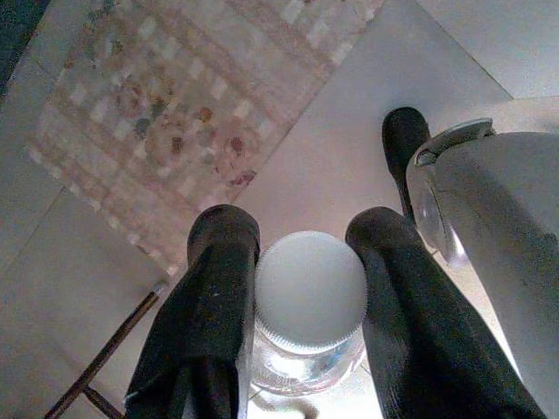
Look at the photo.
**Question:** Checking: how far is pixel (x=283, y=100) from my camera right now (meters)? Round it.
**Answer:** approximately 0.60 meters

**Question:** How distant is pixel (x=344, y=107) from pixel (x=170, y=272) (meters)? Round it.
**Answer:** approximately 0.45 meters

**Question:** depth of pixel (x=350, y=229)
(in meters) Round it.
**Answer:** approximately 0.10 meters

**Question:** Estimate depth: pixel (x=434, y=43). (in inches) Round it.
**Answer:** approximately 21 inches

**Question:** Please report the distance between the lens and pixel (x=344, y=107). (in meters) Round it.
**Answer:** approximately 0.59 meters

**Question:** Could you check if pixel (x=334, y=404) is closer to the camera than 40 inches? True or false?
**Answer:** true

